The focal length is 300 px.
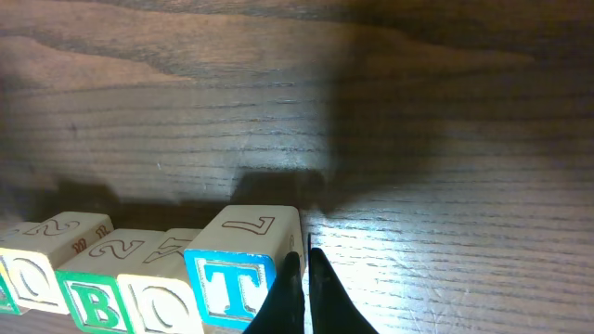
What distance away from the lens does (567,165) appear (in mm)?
85

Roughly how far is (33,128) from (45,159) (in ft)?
0.047

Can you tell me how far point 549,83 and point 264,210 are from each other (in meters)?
0.093

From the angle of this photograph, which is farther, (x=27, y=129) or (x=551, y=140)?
(x=27, y=129)

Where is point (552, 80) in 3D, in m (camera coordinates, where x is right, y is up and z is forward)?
(0.069, 0.023, 0.080)

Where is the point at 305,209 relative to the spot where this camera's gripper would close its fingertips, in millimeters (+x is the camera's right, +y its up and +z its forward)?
(4, 19, 17)

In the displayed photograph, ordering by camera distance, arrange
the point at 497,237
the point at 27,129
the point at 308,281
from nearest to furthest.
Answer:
the point at 308,281 → the point at 497,237 → the point at 27,129

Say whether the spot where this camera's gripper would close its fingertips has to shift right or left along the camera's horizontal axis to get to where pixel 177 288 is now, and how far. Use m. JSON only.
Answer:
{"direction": "left", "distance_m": 0.038}

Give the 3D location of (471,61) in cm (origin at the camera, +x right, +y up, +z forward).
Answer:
(4.9, 2.9, 8.3)

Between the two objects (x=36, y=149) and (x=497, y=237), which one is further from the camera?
(x=36, y=149)

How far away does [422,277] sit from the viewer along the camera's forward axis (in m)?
0.108

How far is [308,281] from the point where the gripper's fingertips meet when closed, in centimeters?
2.3

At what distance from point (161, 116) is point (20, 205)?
4.10 inches

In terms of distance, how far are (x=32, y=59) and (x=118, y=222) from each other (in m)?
0.075

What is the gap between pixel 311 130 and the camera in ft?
0.332

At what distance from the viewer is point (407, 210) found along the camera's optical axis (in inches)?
4.00

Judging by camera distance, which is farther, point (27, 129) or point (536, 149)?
point (27, 129)

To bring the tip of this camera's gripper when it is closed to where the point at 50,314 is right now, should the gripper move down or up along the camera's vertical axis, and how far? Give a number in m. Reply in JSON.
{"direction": "down", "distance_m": 0.053}

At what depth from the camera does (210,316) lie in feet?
0.314

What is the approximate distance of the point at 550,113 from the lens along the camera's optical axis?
8.2 centimetres

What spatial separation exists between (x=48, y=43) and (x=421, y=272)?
165 mm

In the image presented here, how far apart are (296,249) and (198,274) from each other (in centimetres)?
3.4

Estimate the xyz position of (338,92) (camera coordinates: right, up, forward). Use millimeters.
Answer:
(14, 23, 95)

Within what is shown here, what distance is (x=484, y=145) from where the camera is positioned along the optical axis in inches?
3.51

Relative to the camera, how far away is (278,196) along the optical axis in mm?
112

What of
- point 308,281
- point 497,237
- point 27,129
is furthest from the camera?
point 27,129

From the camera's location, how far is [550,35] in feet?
0.253
